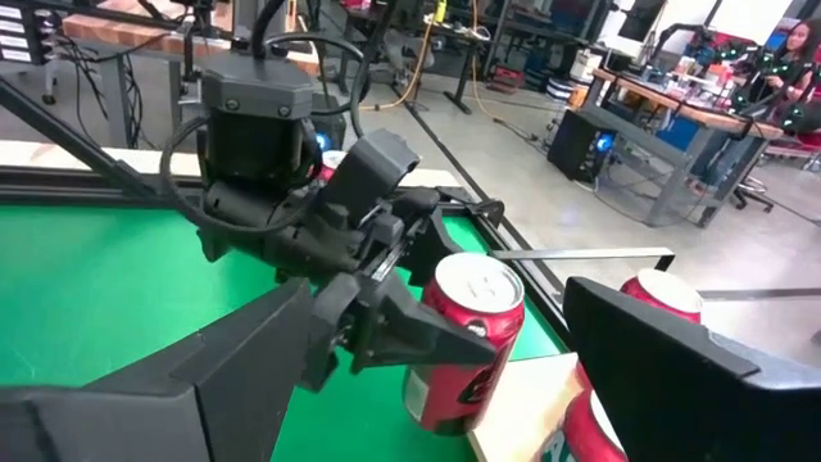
**How far forward is the red Coca-Cola can at [475, 290], measured from the fingertips along where the gripper points?**
Approx. 123 mm

**I need to line up with the red Coca-Cola can at [475, 290]. How far sideways?**
29 mm to the right

